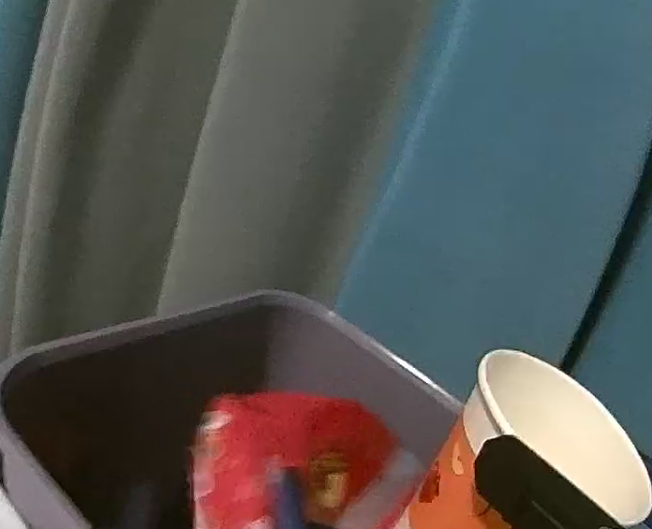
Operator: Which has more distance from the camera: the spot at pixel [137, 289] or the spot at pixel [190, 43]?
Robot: The spot at pixel [137, 289] is more distant.
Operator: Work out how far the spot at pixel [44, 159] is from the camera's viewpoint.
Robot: About 0.311 meters.
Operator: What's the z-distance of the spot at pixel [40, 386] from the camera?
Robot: It's about 0.176 meters away.
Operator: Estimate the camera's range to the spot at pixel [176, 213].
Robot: Maybe 0.342 meters.
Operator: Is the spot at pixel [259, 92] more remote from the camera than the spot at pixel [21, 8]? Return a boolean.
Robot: false
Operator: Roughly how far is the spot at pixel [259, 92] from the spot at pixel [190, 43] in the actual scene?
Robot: Somewhere around 0.063 meters.
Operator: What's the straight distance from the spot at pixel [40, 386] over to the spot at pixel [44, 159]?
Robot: It's about 0.186 meters.
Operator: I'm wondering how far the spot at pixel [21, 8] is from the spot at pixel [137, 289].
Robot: ~0.229 meters
